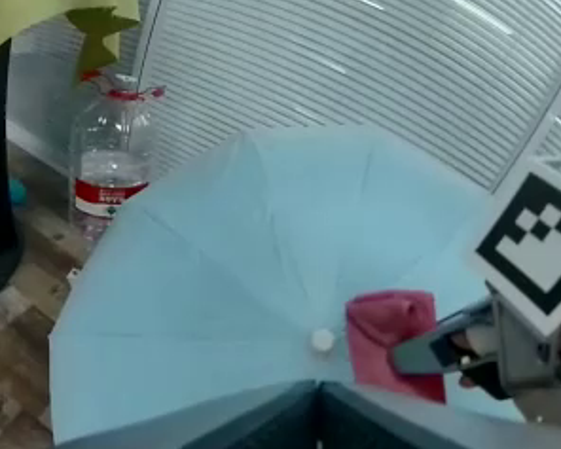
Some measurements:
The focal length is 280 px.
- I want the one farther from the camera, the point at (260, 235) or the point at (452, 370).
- Looks like the point at (260, 235).
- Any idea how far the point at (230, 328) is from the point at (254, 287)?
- Around 5.2 centimeters.
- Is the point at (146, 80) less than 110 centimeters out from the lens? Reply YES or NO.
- YES
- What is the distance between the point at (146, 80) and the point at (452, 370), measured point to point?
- My estimate is 105.4 centimeters.
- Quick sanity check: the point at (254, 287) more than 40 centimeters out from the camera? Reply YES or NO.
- NO
